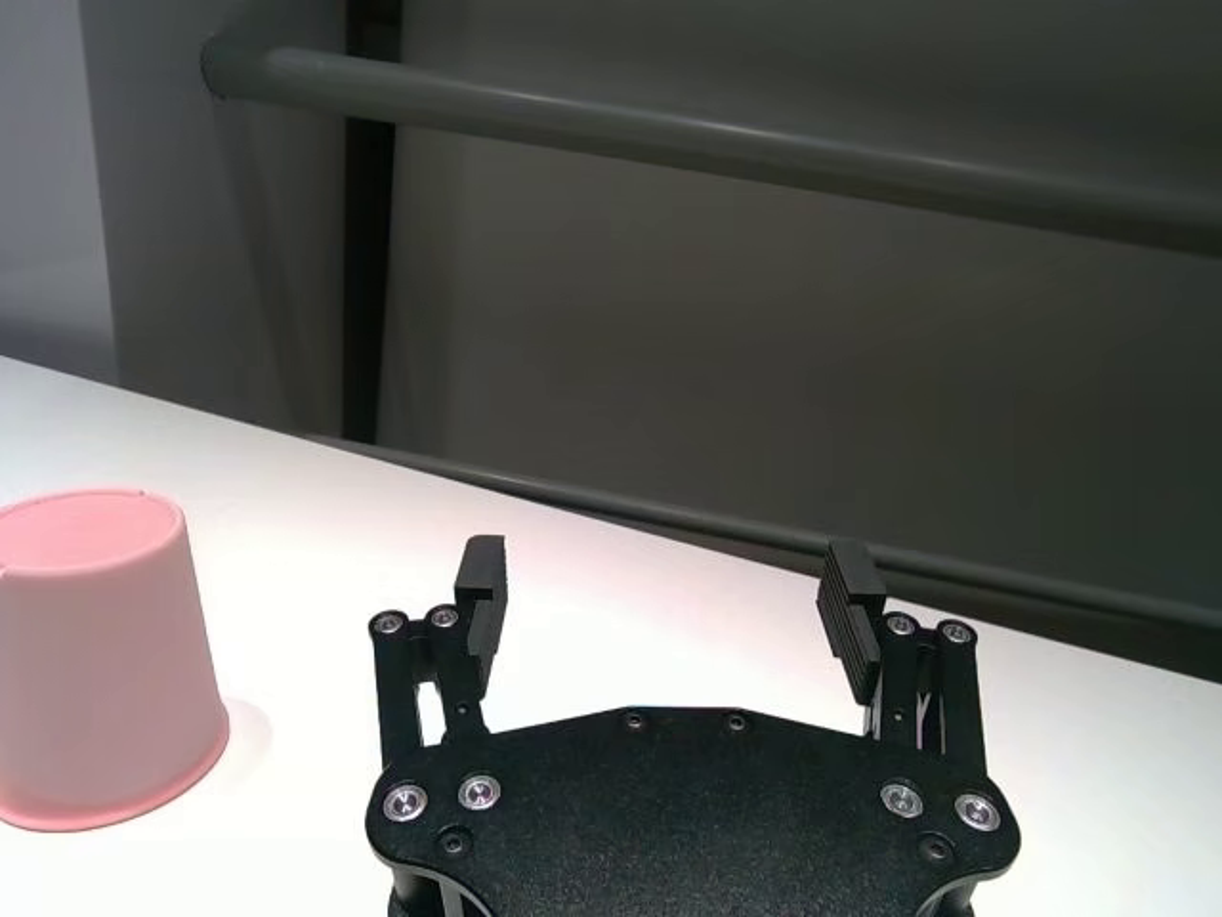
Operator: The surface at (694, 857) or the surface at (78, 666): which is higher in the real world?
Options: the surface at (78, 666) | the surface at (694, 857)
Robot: the surface at (694, 857)
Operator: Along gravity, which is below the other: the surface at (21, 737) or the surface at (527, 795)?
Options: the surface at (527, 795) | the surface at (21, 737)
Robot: the surface at (21, 737)
